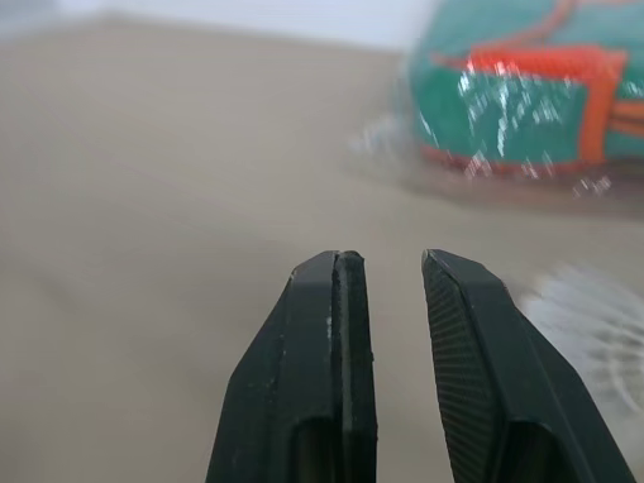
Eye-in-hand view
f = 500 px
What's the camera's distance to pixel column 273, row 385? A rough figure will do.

6 centimetres.

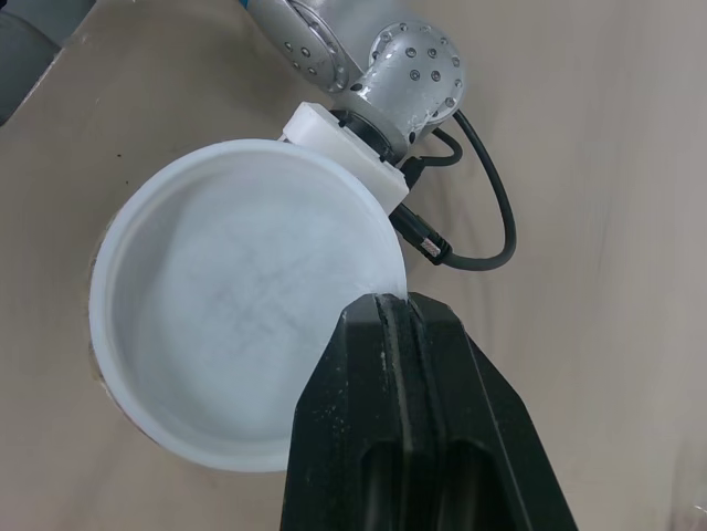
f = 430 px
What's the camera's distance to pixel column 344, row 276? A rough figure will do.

11 centimetres.

